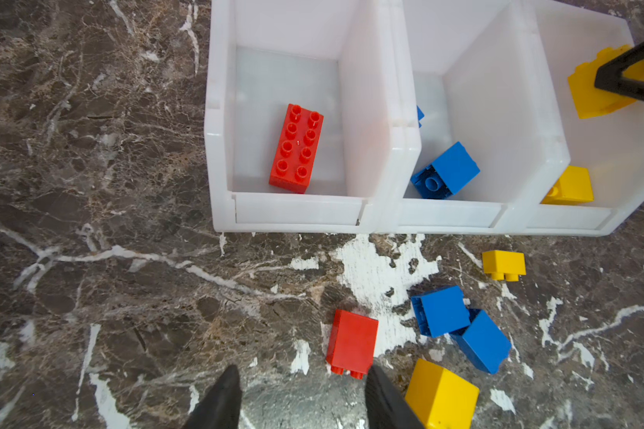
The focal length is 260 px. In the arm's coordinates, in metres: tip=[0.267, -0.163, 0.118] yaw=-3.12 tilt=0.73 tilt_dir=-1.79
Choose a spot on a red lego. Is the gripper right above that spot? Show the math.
Red lego: pixel (294, 153)
Where the gripper would land: (269, 339)
Gap right in the picture ≈ 0.016 m
Gap up in the picture ≈ 0.136 m
Picture right, in the arm's axes = (cos(yaw), sin(yaw)) = (cos(-3.12), sin(-3.12)) = (-1.000, -0.022)
Picture up, in the arm's axes = (-sin(yaw), cos(yaw)) = (0.022, -1.000)
Move = gap right × picture right + gap up × picture up = 0.016 × (-1.000, -0.022) + 0.136 × (0.022, -1.000) = (-0.013, -0.136) m
Goal = tip + move = (0.267, -0.163) + (-0.013, -0.136) = (0.254, -0.299) m
Length of the move = √((-0.013)² + (-0.136)²) = 0.137 m
Lined up (within 0.02 m)? 0.137 ≥ 0.02, so no
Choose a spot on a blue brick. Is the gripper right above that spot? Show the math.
Blue brick: pixel (441, 313)
Where the gripper would land: (269, 339)
Gap right in the picture ≈ 0.140 m
Gap up in the picture ≈ 0.016 m
Picture right, in the arm's axes = (cos(yaw), sin(yaw)) = (cos(-3.12), sin(-3.12)) = (-1.000, -0.022)
Picture up, in the arm's axes = (-sin(yaw), cos(yaw)) = (0.022, -1.000)
Move = gap right × picture right + gap up × picture up = 0.140 × (-1.000, -0.022) + 0.016 × (0.022, -1.000) = (-0.140, -0.019) m
Goal = tip + move = (0.267, -0.163) + (-0.140, -0.019) = (0.127, -0.182) m
Length of the move = √((-0.140)² + (-0.019)²) = 0.141 m
Lined up (within 0.02 m)? 0.141 ≥ 0.02, so no
